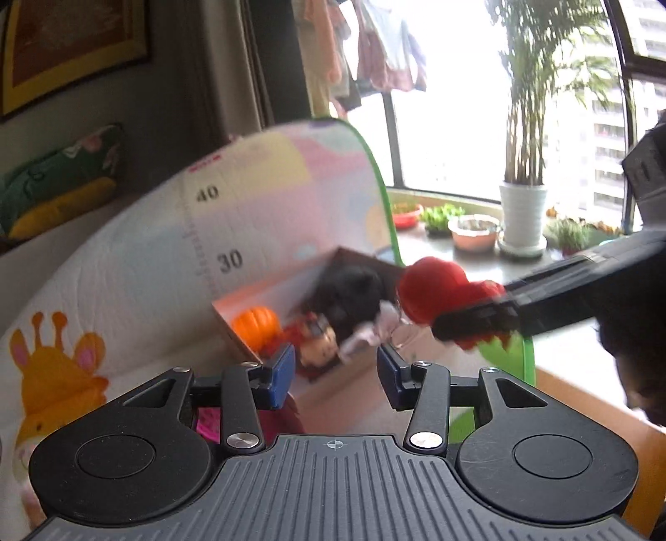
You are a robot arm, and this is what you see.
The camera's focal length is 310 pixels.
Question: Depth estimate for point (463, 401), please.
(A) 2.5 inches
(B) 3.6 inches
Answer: B

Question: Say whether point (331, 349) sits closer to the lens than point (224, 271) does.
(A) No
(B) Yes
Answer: B

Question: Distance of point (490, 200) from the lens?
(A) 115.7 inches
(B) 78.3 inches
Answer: B

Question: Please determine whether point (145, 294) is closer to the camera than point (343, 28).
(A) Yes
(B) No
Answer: A

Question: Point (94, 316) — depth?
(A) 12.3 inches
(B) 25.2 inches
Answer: A

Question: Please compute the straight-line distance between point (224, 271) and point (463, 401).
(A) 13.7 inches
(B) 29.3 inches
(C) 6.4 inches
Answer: A

